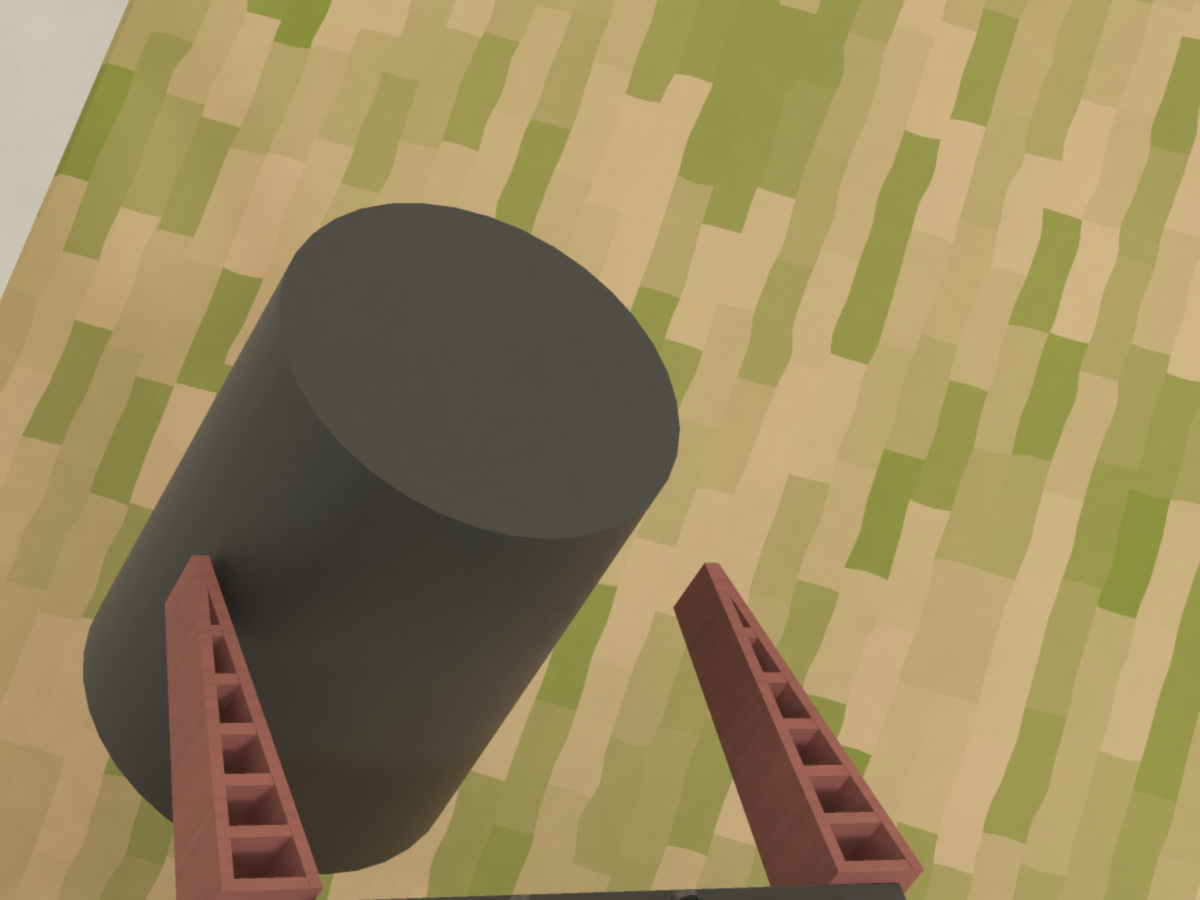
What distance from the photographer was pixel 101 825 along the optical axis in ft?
2.885

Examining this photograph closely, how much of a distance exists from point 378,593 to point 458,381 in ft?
0.132

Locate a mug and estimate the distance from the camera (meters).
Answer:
(394, 513), 0.723 meters

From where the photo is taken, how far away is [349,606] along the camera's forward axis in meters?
0.740

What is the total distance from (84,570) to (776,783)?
7.54 inches

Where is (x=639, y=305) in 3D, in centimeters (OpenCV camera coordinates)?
(0.9, -3.2, 93.1)

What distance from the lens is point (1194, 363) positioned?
0.923 metres

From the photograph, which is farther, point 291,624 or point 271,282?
point 271,282

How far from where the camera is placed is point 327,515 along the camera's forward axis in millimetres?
730

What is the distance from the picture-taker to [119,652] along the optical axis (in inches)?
30.95

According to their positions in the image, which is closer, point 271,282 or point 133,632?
point 133,632

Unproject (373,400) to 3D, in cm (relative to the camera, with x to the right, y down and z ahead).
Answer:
(-3.9, -0.9, 73.1)

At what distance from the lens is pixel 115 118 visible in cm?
95.3

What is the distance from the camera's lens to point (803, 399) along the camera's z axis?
0.920m

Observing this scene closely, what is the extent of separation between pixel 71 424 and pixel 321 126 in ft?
0.299

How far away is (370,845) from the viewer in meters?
0.794

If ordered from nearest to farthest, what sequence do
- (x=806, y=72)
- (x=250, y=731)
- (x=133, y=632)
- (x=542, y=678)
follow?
(x=250, y=731), (x=133, y=632), (x=542, y=678), (x=806, y=72)

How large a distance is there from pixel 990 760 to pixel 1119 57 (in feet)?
0.572
